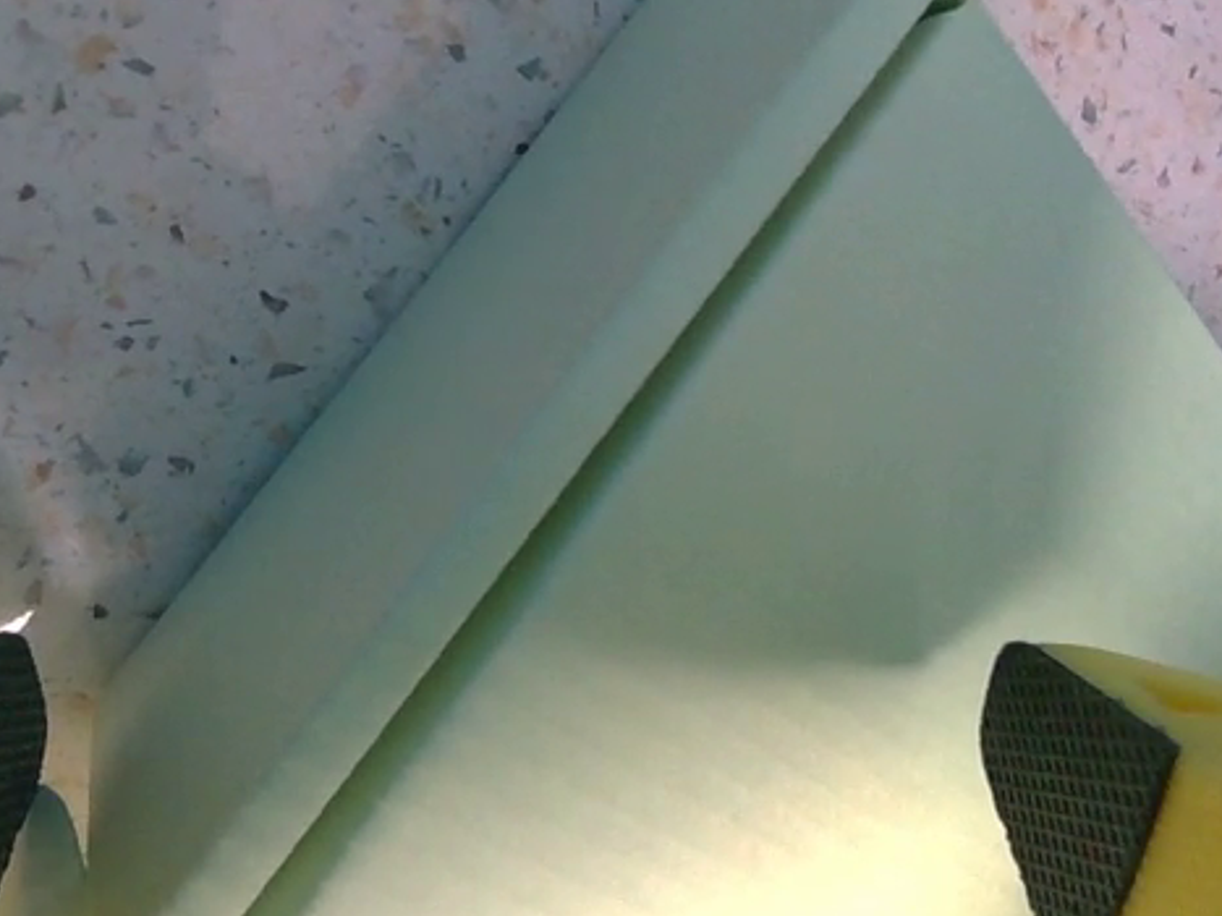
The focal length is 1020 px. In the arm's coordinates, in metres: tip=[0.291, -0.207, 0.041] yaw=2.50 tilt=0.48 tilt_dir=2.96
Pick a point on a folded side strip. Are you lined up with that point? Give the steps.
Folded side strip: pixel (524, 401)
Spot straight below the gripper: (510, 692)
Offset right in the image ≈ -0.001 m
Offset up in the image ≈ 0.030 m
Image right, in the arm's axes = (cos(yaw), sin(yaw)) = (cos(2.50), sin(2.50)) = (-0.801, 0.598)
Image up, in the arm's axes = (-sin(yaw), cos(yaw)) = (-0.598, -0.801)
Move = offset right × image right + offset up × image up = -0.001 × (-0.801, 0.598) + 0.030 × (-0.598, -0.801) = (-0.017, -0.025) m
New position = tip + move = (0.291, -0.207) + (-0.017, -0.025) = (0.274, -0.232) m
Length of the move = √((-0.017)² + (-0.025)²) = 0.030 m
Lined up (within 0.02 m)? 0.030 ≥ 0.02, so no
